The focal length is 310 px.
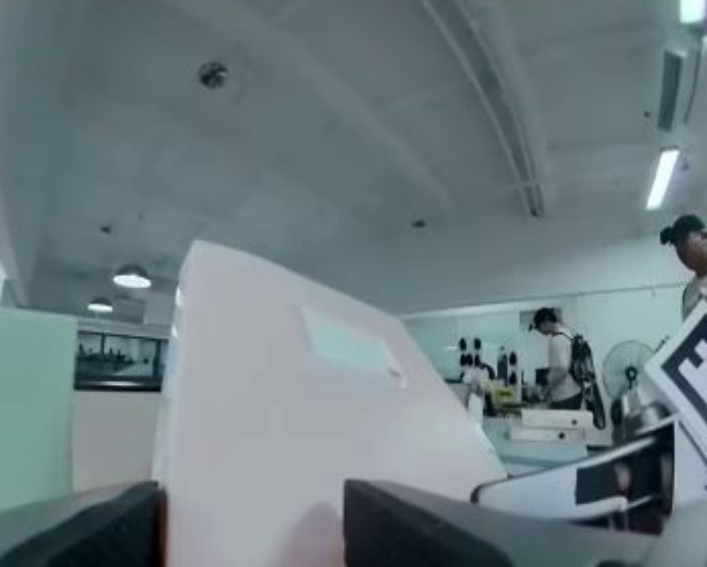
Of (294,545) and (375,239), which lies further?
(375,239)

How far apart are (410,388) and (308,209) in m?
4.51

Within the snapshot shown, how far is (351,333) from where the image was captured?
0.18 metres

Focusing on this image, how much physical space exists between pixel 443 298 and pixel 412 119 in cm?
315.7

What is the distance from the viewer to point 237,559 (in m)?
0.06

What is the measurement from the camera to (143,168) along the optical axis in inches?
118.74

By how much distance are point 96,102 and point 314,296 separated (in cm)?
342.8

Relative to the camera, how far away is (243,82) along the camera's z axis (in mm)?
2476

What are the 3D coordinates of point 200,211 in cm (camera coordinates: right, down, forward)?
(-211.1, -110.9, 402.3)

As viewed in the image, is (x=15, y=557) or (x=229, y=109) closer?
(x=15, y=557)

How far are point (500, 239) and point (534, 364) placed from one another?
2.52 metres

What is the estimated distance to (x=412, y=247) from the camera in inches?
220.13

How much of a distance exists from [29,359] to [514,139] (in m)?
4.21

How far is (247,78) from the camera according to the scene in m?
2.45

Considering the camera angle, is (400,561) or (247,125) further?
(247,125)

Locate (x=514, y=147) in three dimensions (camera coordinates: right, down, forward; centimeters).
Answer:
(190.3, -156.5, 353.3)

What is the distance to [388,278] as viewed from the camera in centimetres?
584.6

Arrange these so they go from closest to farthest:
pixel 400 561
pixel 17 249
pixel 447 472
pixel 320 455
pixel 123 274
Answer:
pixel 400 561 → pixel 320 455 → pixel 447 472 → pixel 17 249 → pixel 123 274

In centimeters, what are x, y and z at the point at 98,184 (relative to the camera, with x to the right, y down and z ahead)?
(-303.4, -139.8, 294.5)

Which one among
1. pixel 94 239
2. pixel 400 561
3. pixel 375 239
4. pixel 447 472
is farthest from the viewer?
pixel 375 239

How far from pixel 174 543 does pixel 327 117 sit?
349.4 cm

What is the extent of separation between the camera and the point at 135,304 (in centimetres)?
518.9

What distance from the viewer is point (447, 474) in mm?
143
